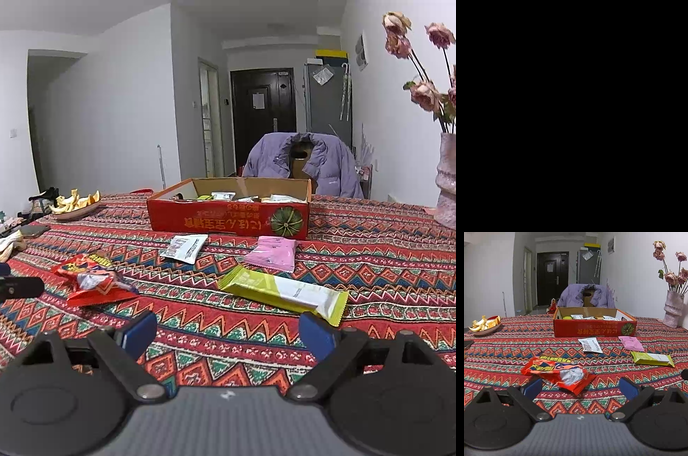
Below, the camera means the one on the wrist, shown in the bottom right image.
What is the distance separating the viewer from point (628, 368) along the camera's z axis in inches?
12.63

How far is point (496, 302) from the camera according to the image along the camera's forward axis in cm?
243.7

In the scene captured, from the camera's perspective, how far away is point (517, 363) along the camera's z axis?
0.331 m

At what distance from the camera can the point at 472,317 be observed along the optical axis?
248.6cm

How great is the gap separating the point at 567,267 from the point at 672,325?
176.95 inches

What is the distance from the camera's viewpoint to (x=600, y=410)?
209 mm

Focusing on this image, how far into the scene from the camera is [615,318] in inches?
25.50

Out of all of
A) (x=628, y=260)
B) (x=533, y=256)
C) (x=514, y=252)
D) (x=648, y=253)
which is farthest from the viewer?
(x=533, y=256)

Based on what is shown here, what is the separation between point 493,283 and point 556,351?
292.0 cm

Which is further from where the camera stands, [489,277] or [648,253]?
[489,277]

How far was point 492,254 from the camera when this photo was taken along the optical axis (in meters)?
1.881

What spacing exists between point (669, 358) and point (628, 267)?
1.580 meters

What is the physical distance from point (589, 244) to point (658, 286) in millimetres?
2611

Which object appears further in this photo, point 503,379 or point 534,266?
point 534,266

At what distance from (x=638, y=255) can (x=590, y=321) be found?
134.4 cm

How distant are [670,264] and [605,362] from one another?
1.003 metres

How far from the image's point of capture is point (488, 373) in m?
0.281

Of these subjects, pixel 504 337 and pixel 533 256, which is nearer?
pixel 504 337

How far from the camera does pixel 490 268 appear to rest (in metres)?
2.042

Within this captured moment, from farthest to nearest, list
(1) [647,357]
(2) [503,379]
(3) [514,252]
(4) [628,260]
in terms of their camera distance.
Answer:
(3) [514,252], (4) [628,260], (1) [647,357], (2) [503,379]

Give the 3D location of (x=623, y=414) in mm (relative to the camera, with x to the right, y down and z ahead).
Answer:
(25, 38, 59)

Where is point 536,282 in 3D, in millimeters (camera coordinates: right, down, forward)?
(-1487, -2284, 4209)

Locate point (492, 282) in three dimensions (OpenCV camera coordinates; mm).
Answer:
(-1885, -1388, 2204)
